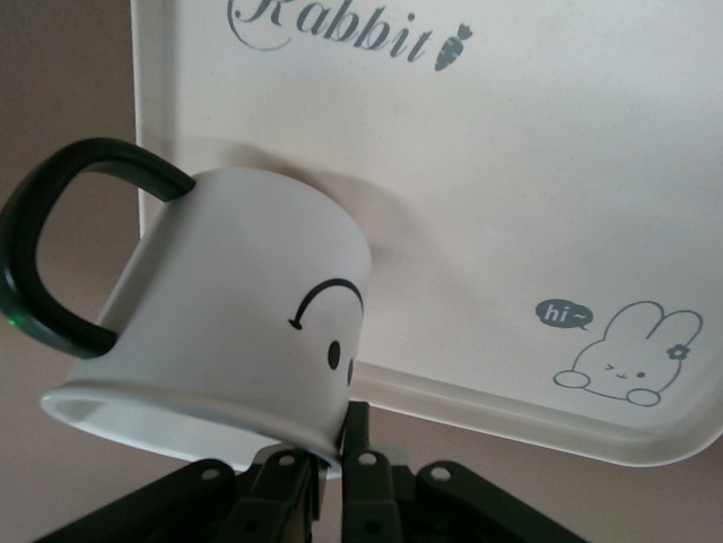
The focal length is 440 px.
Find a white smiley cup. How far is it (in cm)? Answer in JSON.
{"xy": [219, 351], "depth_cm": 11.5}
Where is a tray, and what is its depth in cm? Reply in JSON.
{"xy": [521, 152], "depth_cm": 17.1}
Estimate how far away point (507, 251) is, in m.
0.194
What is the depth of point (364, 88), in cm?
16.4
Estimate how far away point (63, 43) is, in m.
0.169
